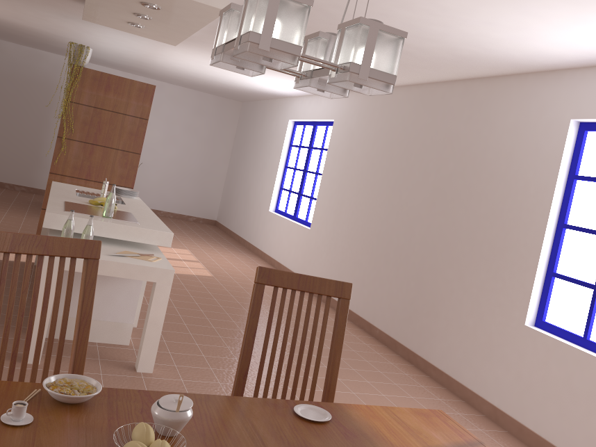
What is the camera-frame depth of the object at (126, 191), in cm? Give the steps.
Edge pixels: (115, 190), (138, 194)
Actual size parallel to the image plane ≈ 23.0 cm
Size in the image = √((138 - 115)² + (194 - 190)²) = 23 px
Focal length ≈ 620 px
Depth = focal length · actual size / size in the image = 620 · 23.0 / 23 = 620.0 cm
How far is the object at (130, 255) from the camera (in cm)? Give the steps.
Edge pixels: (112, 255), (153, 255)
Actual size parallel to the image plane ≈ 25.9 cm
Size in the image = 153 - 112 = 41 px
Depth = focal length · actual size / size in the image = 620 · 25.9 / 41 = 391.7 cm
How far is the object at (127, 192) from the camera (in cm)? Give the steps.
Edge pixels: (115, 191), (138, 195)
Actual size parallel to the image plane ≈ 22.8 cm
Size in the image = √((138 - 115)² + (195 - 191)²) = 23 px
Depth = focal length · actual size / size in the image = 620 · 22.8 / 23 = 614.6 cm
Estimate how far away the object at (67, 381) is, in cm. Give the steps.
Edge pixels: (43, 387), (102, 387)
Actual size parallel to the image plane ≈ 14.3 cm
Size in the image = 102 - 43 = 59 px
Depth = focal length · actual size / size in the image = 620 · 14.3 / 59 = 150.3 cm
